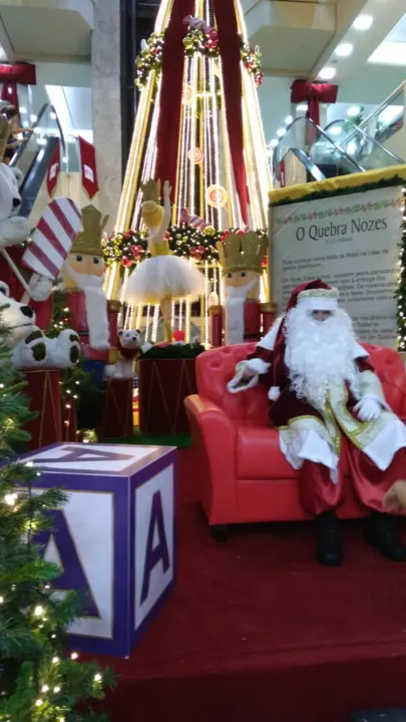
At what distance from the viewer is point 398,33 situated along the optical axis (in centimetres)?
1004

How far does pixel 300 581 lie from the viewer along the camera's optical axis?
212 cm

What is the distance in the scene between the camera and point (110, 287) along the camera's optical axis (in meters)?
6.28

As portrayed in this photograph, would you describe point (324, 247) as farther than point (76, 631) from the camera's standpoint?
Yes

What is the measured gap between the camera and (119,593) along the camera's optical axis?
61.4 inches

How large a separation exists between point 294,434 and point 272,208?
13.0 feet

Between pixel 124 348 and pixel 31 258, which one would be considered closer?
pixel 31 258

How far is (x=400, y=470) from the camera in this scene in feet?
7.70

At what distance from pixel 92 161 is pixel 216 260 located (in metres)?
2.01

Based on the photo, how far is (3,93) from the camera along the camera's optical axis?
427 inches

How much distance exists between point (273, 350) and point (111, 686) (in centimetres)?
184

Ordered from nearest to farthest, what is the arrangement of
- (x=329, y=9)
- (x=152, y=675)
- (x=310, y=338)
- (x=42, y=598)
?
(x=42, y=598)
(x=152, y=675)
(x=310, y=338)
(x=329, y=9)

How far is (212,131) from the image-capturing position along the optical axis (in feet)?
23.2

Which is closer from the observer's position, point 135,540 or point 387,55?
point 135,540

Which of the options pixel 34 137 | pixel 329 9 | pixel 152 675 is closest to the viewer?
pixel 152 675

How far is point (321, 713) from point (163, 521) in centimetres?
74

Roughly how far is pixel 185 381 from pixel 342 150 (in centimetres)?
391

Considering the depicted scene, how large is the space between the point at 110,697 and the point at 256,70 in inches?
295

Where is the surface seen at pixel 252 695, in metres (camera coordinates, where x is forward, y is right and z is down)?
(1.52, 0.14, 0.96)

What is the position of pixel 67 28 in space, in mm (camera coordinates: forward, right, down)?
(10164, -2601, -6386)

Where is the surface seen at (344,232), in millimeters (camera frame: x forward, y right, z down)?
(5301, 1417, -1291)

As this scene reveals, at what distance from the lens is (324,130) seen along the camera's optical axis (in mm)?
7785

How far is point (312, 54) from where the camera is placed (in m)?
11.1
